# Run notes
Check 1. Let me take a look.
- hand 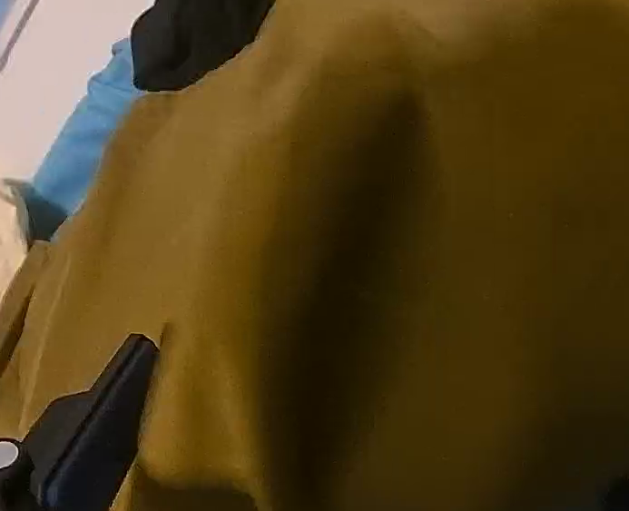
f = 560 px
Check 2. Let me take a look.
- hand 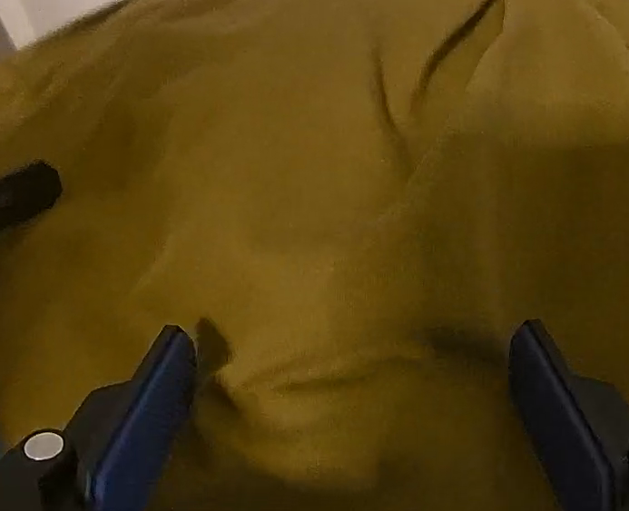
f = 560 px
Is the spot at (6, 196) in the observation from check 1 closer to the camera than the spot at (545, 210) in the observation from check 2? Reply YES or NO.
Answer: NO
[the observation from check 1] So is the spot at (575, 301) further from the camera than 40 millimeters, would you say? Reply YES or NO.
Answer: YES
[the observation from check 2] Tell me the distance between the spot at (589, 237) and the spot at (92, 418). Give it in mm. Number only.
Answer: 115
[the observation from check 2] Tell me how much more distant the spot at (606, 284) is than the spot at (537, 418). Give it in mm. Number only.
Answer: 26
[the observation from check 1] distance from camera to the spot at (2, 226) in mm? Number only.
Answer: 500
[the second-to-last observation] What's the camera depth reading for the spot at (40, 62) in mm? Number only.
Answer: 455
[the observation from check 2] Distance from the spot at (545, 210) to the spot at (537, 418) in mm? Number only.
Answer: 58
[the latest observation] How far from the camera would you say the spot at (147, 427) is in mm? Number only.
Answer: 89
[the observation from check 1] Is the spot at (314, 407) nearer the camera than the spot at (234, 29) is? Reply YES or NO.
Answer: YES
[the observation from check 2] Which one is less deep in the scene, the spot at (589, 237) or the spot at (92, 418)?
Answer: spot at (92, 418)
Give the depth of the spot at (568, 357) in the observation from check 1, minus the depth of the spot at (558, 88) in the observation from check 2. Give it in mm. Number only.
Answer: -80
